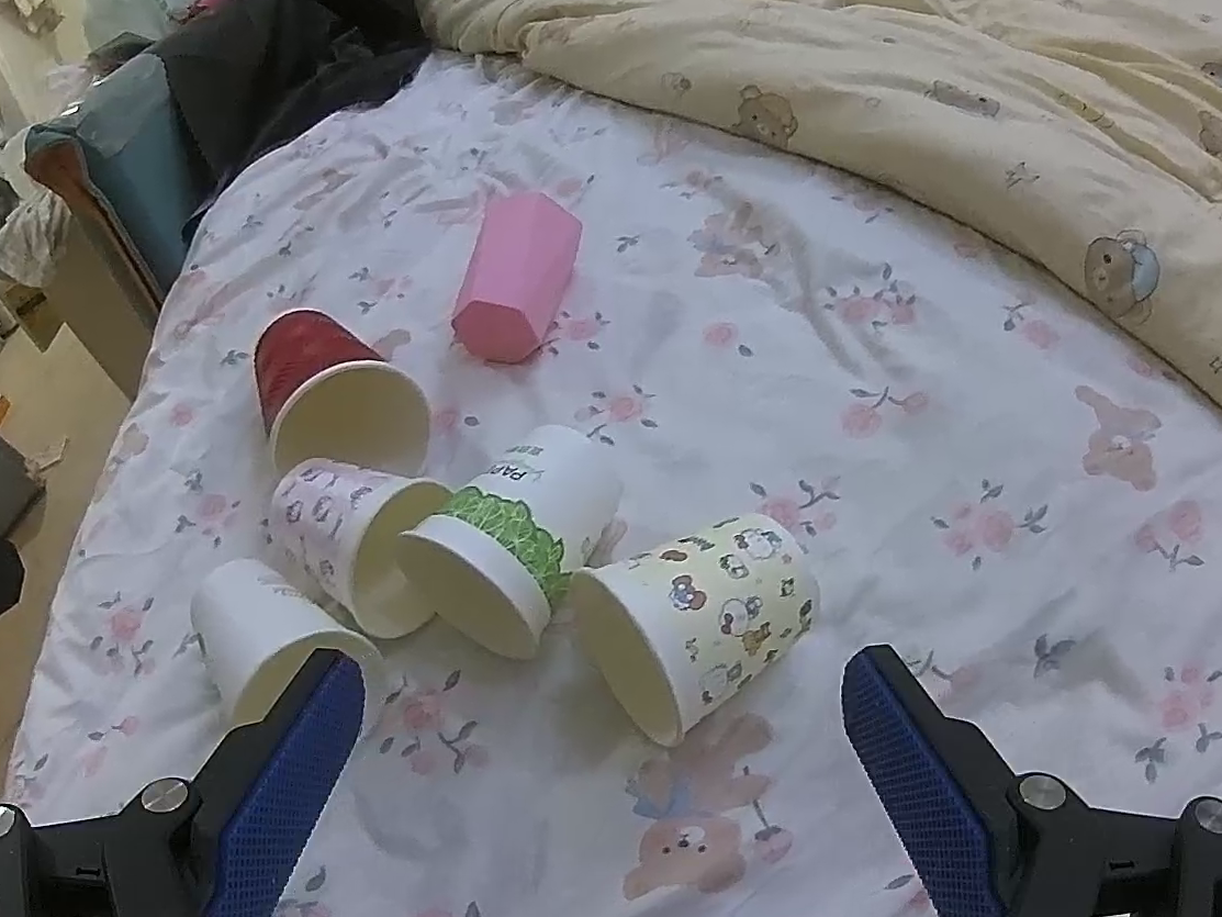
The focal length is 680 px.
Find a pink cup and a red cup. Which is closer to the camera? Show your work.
Pink cup: pixel (522, 265), depth ≈ 37.1 cm
Red cup: pixel (333, 399), depth ≈ 29.3 cm
Depths: 29.3 < 37.1
Closer to the camera: red cup
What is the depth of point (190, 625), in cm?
30.7
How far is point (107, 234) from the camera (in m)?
0.474
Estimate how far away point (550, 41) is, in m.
0.609
